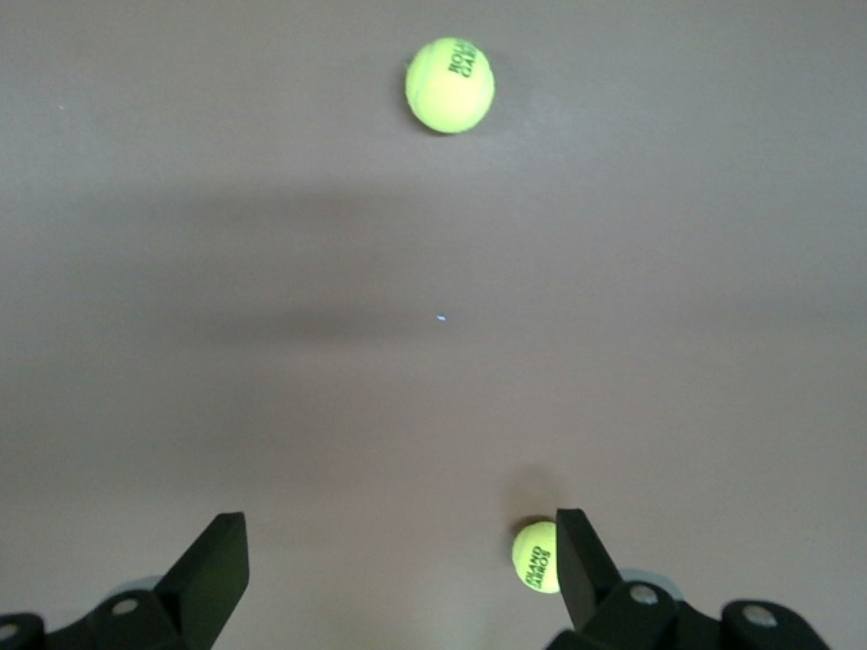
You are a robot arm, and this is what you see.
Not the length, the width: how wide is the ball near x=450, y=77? About 6.6 cm, judging by the image.
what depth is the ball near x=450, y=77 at Its depth is about 38.2 cm.
